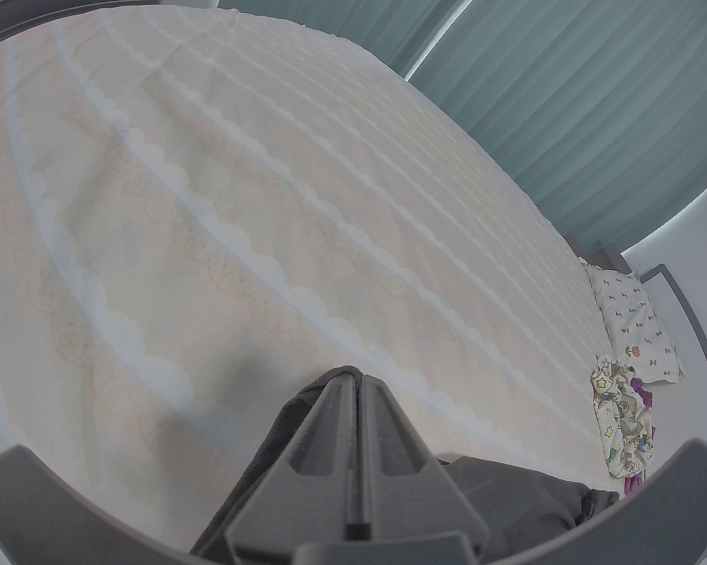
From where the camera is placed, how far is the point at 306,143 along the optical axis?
0.697 ft

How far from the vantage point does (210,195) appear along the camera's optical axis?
13.5 cm

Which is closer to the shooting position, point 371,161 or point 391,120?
point 371,161

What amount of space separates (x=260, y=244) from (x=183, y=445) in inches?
4.42

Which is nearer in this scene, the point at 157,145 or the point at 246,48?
the point at 157,145

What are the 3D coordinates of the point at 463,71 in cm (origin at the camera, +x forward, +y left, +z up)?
(89.5, -56.7, 106.1)

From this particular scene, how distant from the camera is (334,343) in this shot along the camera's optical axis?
139 mm

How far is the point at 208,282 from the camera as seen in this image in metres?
0.115

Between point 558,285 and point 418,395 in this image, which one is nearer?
point 418,395

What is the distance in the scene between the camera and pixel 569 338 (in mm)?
380

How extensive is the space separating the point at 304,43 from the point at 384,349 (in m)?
0.683

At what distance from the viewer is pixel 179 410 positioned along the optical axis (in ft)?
0.277

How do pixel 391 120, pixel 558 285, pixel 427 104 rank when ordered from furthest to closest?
pixel 427 104 > pixel 558 285 > pixel 391 120

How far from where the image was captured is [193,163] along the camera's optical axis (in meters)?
0.136

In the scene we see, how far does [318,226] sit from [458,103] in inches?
53.86

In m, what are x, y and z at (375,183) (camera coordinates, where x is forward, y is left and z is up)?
(0.243, -0.023, 0.104)

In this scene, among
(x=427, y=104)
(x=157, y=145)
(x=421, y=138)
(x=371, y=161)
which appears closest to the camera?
(x=157, y=145)

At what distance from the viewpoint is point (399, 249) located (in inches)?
8.29

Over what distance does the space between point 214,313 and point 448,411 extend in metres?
0.162

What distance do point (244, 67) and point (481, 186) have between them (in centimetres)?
51.2

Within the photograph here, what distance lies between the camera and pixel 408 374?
15.6 centimetres

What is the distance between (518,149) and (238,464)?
5.189 feet

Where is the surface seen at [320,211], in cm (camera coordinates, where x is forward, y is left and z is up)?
(18.1, 2.6, 5.4)
